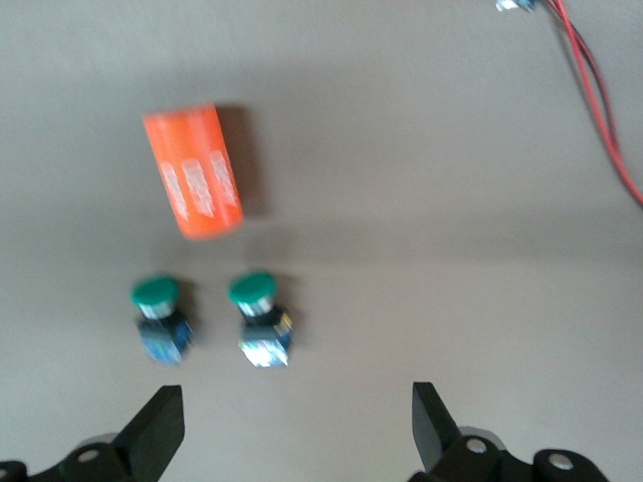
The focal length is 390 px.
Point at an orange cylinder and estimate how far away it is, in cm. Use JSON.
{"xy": [186, 136], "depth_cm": 24.0}
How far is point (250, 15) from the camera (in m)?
0.236
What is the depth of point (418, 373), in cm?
34.7
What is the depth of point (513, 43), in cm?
22.0
